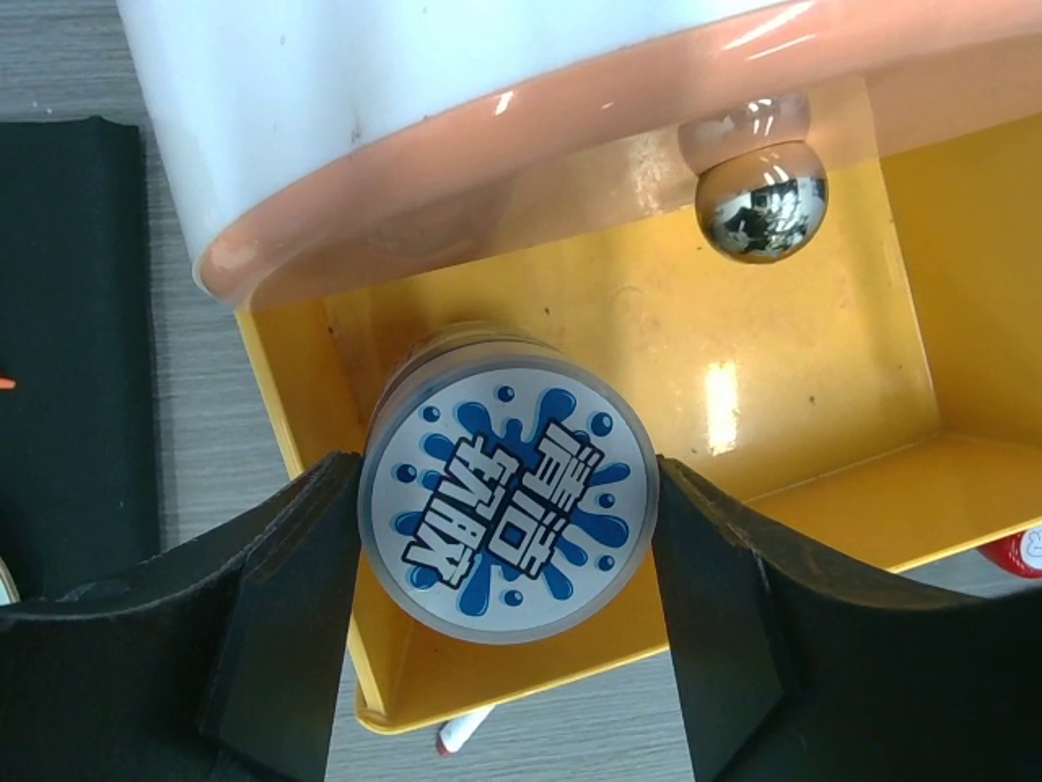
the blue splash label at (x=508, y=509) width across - 5.6 centimetres
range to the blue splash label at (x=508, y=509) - 13.0 centimetres
